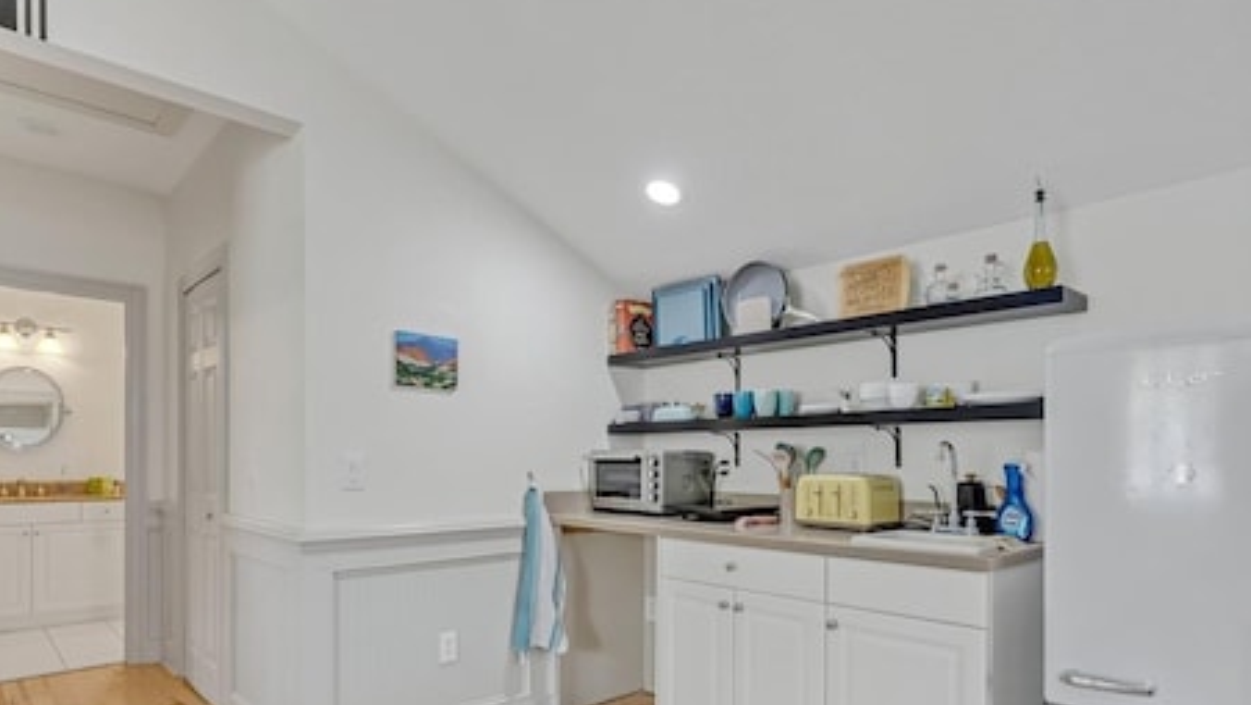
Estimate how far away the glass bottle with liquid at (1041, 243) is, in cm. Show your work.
Endpoints: (1041, 183), (1040, 289)
True span: about 33.1 cm
Span in pixels = sqrt((1041 - 1040)^2 + (289 - 183)^2) = 106 px
Focal length: about 760 px
Distance = focal length * true span / span in pixels = 760 * 33.1 / 106 = 237.3 cm
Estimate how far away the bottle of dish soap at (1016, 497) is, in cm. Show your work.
Endpoints: (1015, 462), (1015, 541)
True span: about 24.9 cm
Span in pixels = 541 - 462 = 79 px
Distance = focal length * true span / span in pixels = 760 * 24.9 / 79 = 239.5 cm
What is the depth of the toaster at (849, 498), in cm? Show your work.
Endpoints: (793, 501), (903, 503)
True span: about 37.4 cm
Span in pixels = sqrt((903 - 793)^2 + (503 - 501)^2) = 110 px
Distance = focal length * true span / span in pixels = 760 * 37.4 / 110 = 258.4 cm
